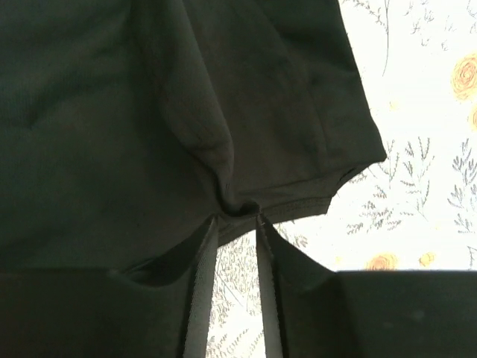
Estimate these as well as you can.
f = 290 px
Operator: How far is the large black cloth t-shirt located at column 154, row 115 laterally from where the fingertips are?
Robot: 2.1 inches left.
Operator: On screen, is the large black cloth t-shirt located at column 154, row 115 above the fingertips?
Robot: Yes.
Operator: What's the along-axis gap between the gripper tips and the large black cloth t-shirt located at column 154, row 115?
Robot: Approx. 2.8 inches.
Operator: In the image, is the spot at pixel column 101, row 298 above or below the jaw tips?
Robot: Below.
